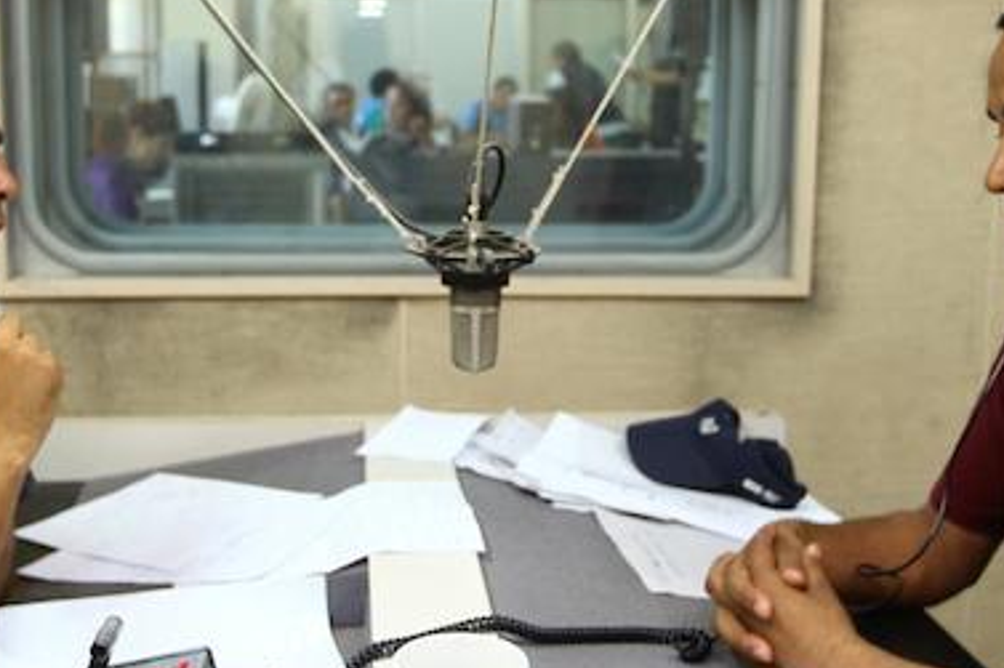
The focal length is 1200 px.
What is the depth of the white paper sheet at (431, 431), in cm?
177.9
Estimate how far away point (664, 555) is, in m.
1.389
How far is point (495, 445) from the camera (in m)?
1.716
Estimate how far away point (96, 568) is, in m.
1.388
